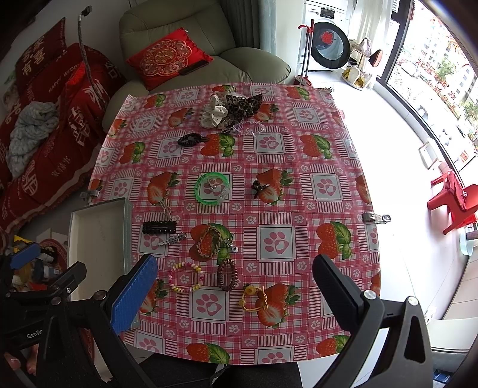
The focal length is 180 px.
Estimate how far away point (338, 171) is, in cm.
39.6
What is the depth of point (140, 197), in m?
0.405
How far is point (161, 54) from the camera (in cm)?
74.1
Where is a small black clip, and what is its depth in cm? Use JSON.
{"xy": [191, 139], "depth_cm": 44.9}
